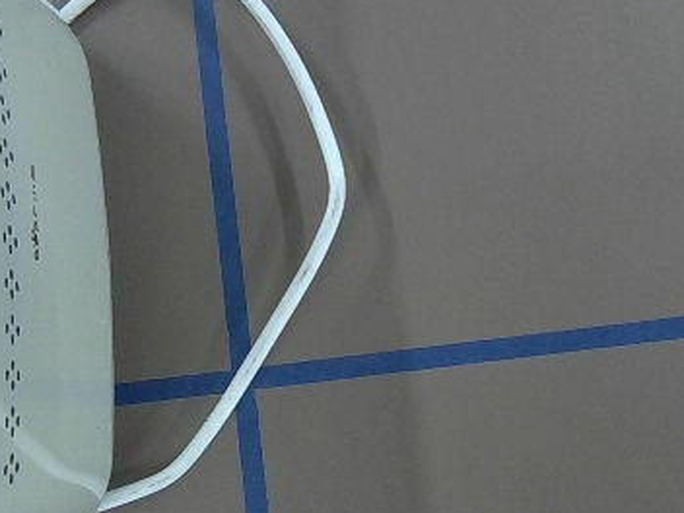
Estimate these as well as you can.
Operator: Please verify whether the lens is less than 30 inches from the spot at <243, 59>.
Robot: Yep.
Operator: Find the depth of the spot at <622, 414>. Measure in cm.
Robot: About 40.2 centimeters from the camera.
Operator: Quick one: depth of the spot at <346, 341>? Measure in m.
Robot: It's 0.405 meters away.
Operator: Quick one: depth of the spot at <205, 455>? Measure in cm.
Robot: It's roughly 39.7 centimeters from the lens.
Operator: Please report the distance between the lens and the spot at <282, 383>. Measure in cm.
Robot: Maybe 40.2 centimeters.
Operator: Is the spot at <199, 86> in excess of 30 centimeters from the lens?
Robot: Yep.
